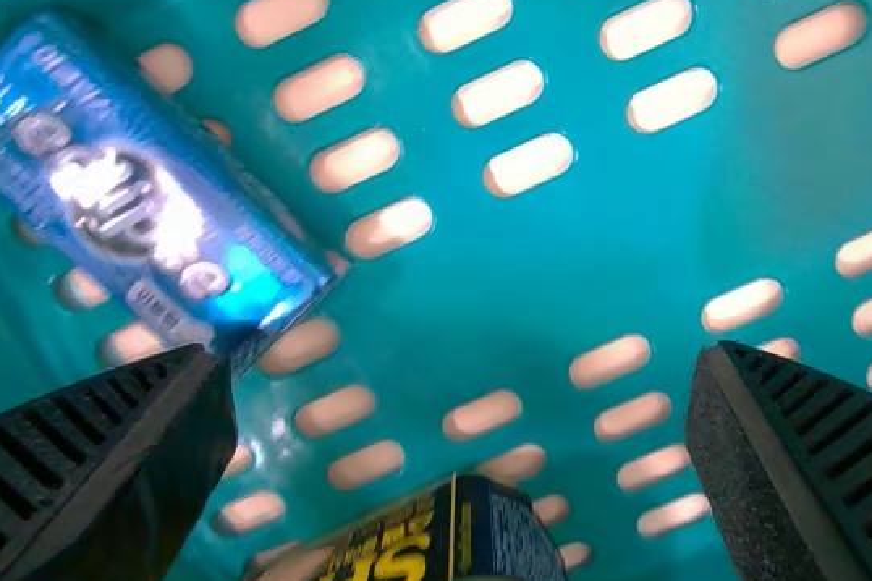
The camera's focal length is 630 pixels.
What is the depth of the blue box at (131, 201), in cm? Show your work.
Actual size ≈ 3.9 cm
Edges: (78, 264), (195, 128)
Size in pixels = √((195 - 78)² + (264 - 128)²) = 179 px
Distance = focal length · actual size / size in pixels = 630 · 3.9 / 179 = 13.7 cm
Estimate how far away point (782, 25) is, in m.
0.144
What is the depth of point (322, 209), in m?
0.151
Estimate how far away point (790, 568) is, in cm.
7.6
